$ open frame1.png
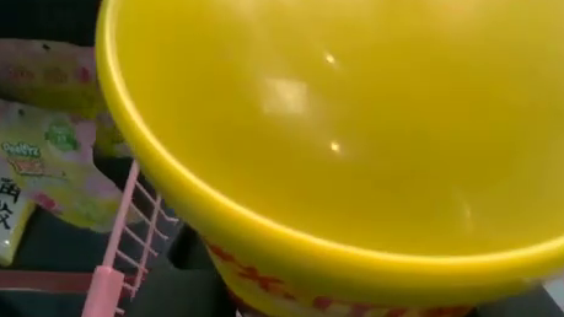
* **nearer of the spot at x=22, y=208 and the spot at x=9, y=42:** the spot at x=9, y=42
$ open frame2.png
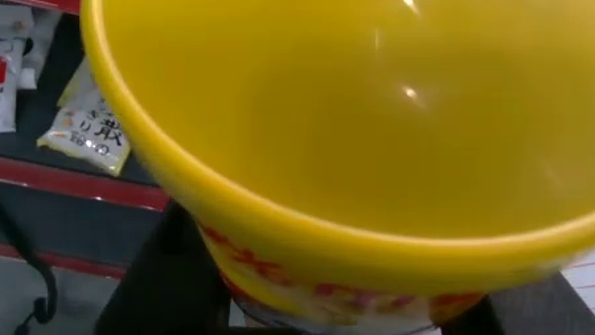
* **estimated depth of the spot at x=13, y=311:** 103.1 centimeters
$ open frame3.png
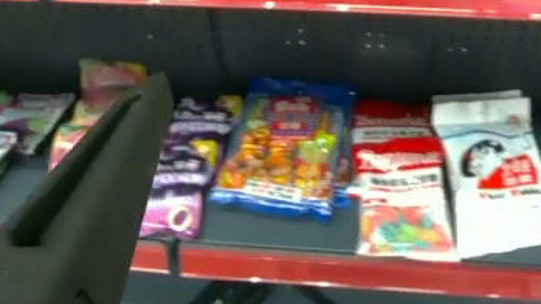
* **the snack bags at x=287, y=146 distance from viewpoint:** 71.3 centimeters
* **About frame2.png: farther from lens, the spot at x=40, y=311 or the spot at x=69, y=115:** the spot at x=40, y=311
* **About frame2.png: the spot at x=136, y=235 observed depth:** 99.9 centimeters
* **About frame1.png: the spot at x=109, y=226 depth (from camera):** 51.3 centimeters
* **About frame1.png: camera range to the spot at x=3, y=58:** 44.4 centimeters
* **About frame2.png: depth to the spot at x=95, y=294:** 106.8 centimeters
